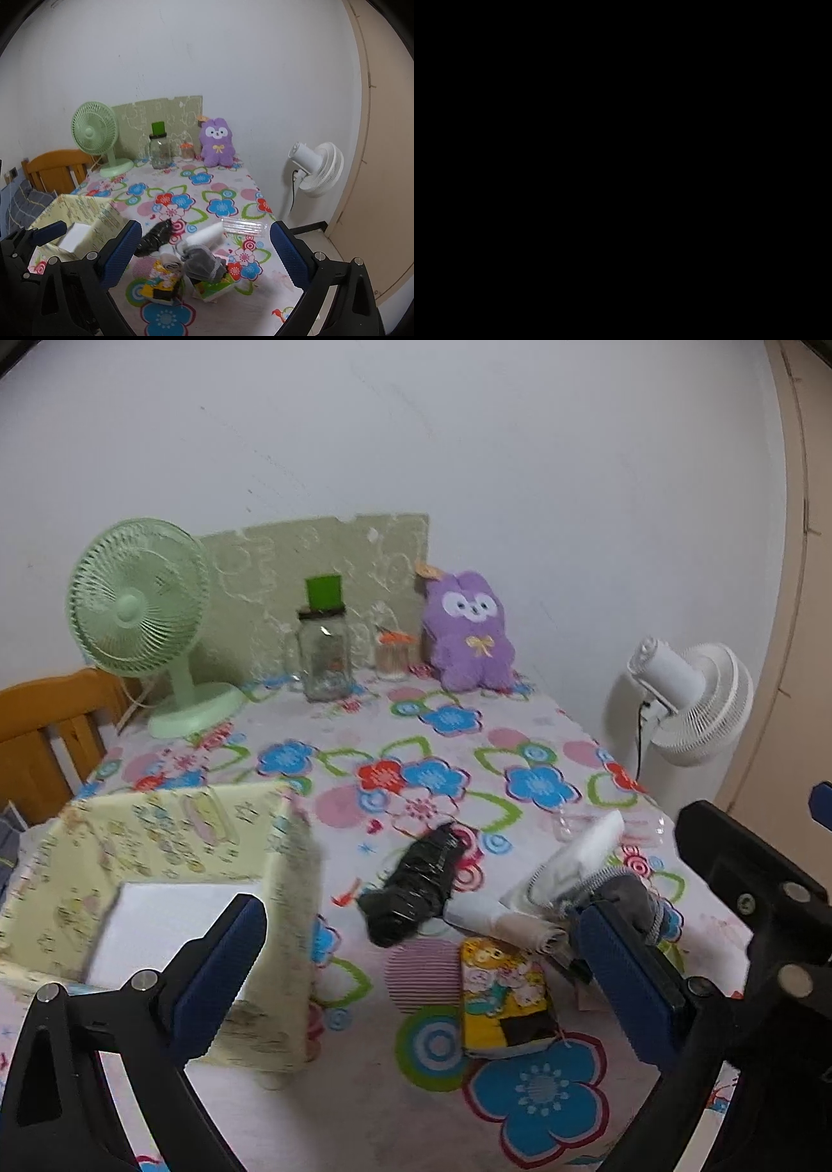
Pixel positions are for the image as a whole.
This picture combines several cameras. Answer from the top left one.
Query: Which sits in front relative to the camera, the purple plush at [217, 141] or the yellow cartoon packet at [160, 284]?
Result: The yellow cartoon packet.
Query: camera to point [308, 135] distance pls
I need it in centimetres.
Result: 73.4 cm.
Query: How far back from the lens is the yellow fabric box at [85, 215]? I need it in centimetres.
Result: 29.7 cm.
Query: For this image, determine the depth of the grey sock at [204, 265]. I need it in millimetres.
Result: 181 mm.
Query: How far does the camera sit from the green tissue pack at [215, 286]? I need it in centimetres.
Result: 18.9 cm.
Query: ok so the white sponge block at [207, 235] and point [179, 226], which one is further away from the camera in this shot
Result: Point [179, 226].
